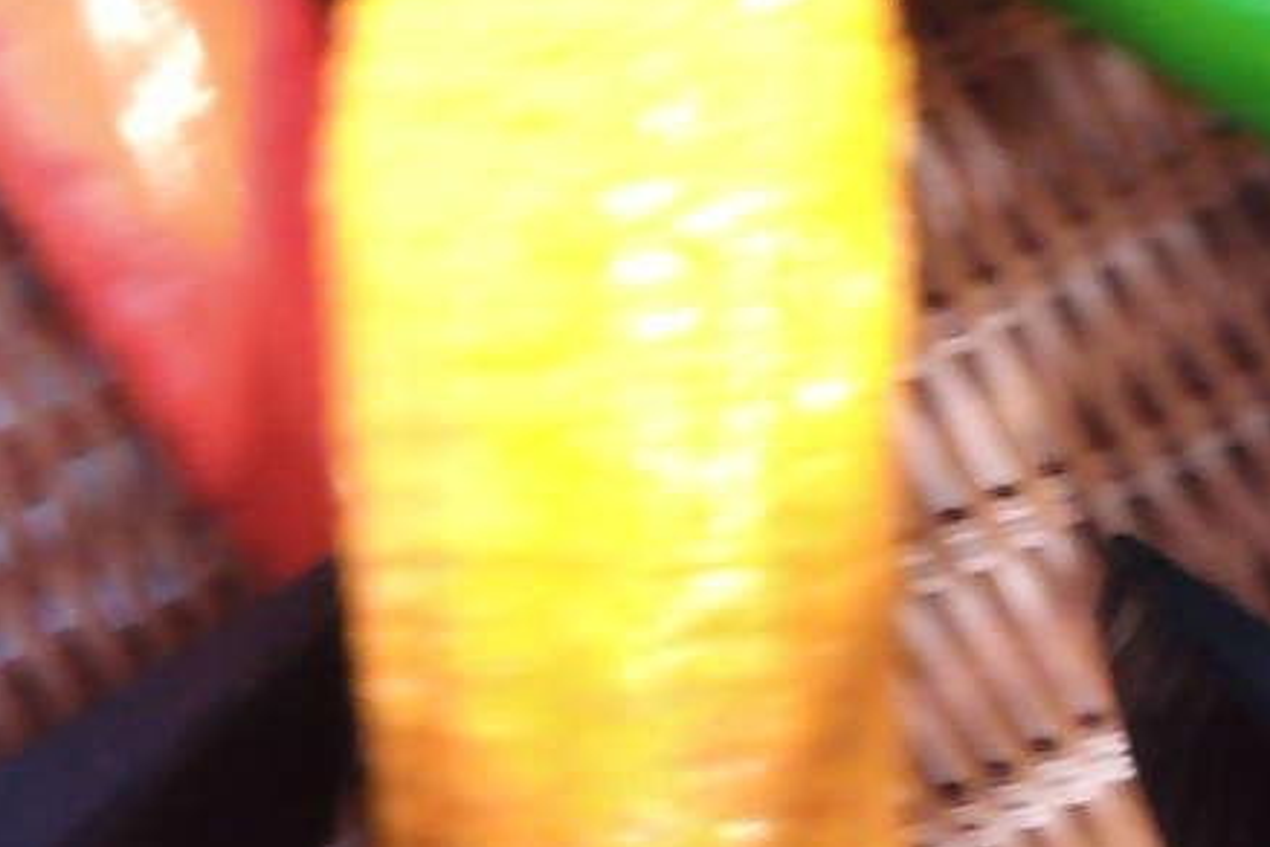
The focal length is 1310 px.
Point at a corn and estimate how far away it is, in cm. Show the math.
Pixel: (613, 172)
Endpoints: (331, 368), (894, 368)
Size in the image = 894 − 331 = 563 px
Actual size ≈ 4.4 cm
Distance = focal length × actual size ÷ size in the image = 1310 × 4.4 ÷ 563 = 10.2 cm
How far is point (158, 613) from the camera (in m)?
0.128
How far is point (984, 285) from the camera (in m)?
0.139
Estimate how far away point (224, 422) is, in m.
0.122
